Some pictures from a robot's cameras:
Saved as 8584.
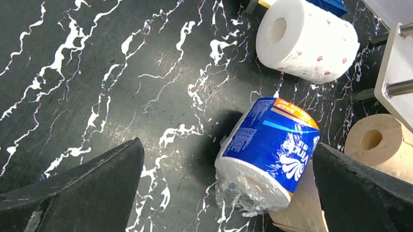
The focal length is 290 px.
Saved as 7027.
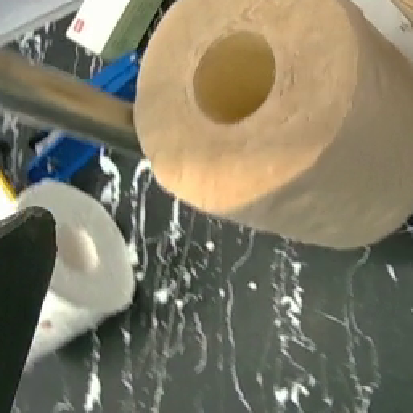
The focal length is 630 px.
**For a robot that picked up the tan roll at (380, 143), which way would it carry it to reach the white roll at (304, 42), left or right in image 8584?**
left

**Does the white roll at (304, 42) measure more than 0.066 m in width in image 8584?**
yes

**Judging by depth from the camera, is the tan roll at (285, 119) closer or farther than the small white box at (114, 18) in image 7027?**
closer

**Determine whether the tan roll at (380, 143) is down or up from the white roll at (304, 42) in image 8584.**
down

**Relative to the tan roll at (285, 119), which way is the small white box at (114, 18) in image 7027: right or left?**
left

